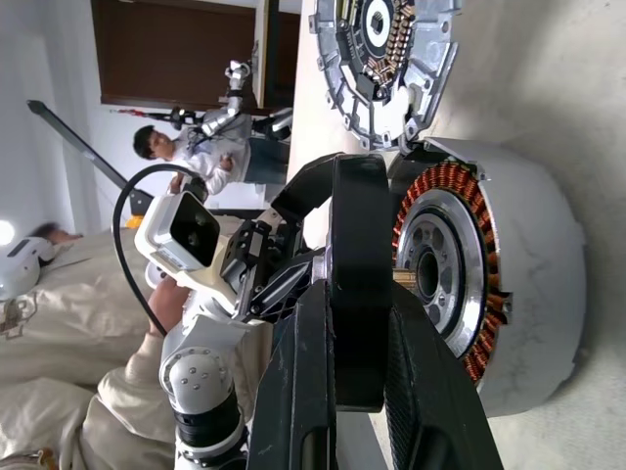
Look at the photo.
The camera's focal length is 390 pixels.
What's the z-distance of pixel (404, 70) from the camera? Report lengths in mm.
139 millimetres.

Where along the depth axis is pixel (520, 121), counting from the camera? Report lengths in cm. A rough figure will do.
14 centimetres.

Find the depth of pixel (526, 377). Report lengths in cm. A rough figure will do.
11 centimetres.

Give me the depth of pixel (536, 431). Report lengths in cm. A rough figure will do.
13 centimetres.

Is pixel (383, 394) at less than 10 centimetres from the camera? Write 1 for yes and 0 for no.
1

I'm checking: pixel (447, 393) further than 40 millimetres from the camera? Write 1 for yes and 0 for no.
1

